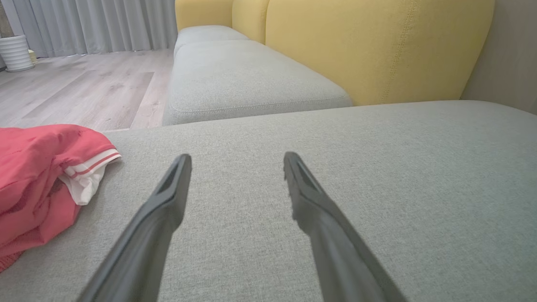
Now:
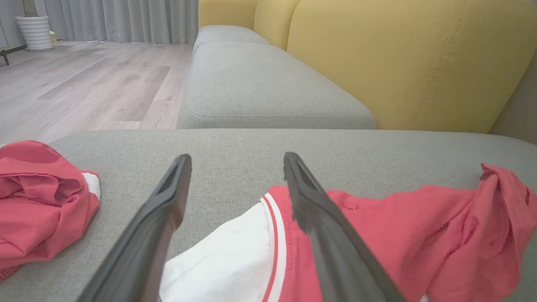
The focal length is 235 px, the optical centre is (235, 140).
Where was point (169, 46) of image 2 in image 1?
[150, 52]
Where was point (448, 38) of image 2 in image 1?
[408, 13]
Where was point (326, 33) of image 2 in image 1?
[300, 22]
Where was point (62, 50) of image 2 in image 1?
[42, 68]
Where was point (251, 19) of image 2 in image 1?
[229, 17]
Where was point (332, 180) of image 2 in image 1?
[304, 153]
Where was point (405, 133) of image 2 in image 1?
[376, 107]
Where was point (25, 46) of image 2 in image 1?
[4, 68]
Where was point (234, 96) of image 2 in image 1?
[213, 91]
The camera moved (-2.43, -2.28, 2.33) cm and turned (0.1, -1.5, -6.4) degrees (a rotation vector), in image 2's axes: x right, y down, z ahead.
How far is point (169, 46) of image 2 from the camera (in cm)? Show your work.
Same point in image 1: (150, 52)
Lens distortion: small
Corrected for the turn = (150, 52) rotated by (-0.1, 1.5, 6.4) degrees = (167, 45)
Shift in x = 167 - 169 = -2 px, too small to triangulate
Estimated depth ≈ 329.0 cm
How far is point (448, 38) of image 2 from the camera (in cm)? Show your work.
Same point in image 1: (408, 13)
Lens distortion: too large to triangulate
Estimated depth ≈ 52.8 cm
